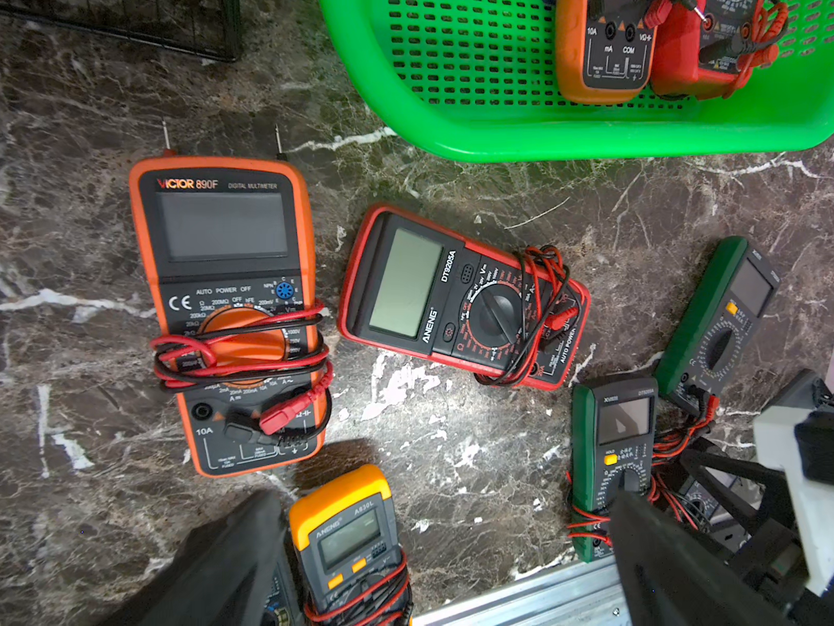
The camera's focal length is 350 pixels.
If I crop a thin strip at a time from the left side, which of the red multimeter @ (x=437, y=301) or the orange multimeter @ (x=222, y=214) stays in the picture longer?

the red multimeter

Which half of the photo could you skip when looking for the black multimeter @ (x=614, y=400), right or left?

left

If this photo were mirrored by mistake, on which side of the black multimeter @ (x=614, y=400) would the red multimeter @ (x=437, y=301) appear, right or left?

right

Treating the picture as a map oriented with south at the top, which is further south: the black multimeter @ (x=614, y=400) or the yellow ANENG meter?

the black multimeter

